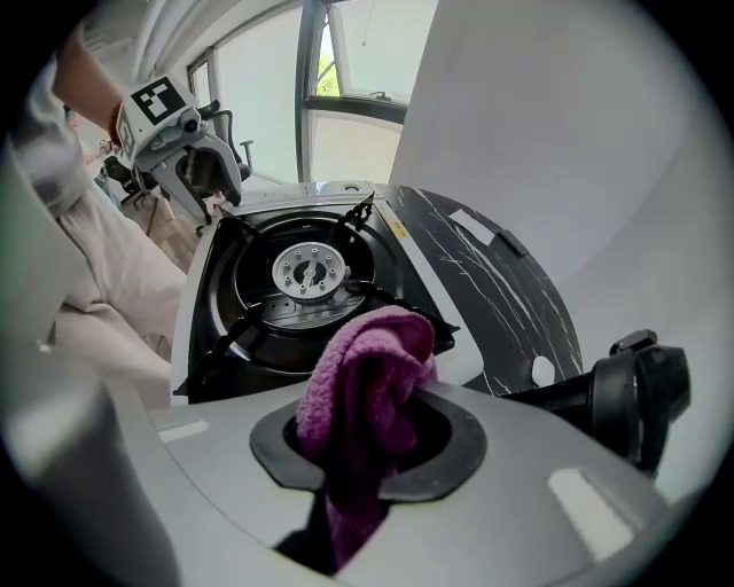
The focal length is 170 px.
> Tell me: point column 325, row 255 or point column 315, row 158, which is nearer the camera? Answer in a sentence.
It looks like point column 325, row 255 is nearer.
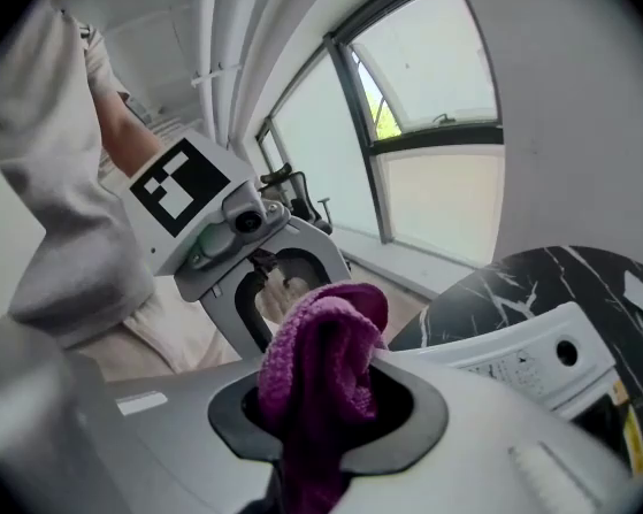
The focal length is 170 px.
> Tell me: point column 236, row 142 or the purple cloth @ column 319, row 374, which is nearer the camera? Answer in a sentence.
It looks like the purple cloth @ column 319, row 374 is nearer.
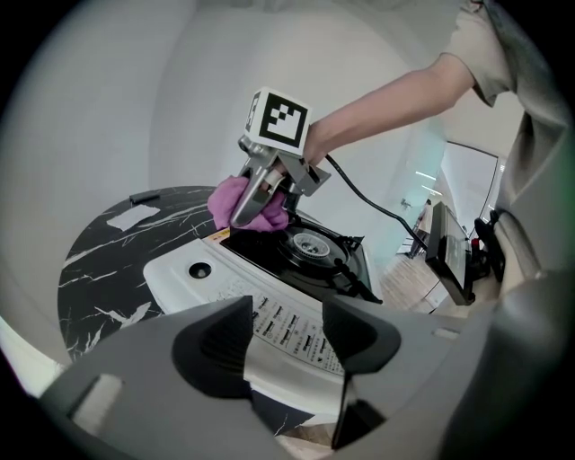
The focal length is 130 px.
> Tell me: point column 260, row 243 or the round burner @ column 309, row 242, which is nearer the camera? Answer in a sentence.
It looks like point column 260, row 243 is nearer.
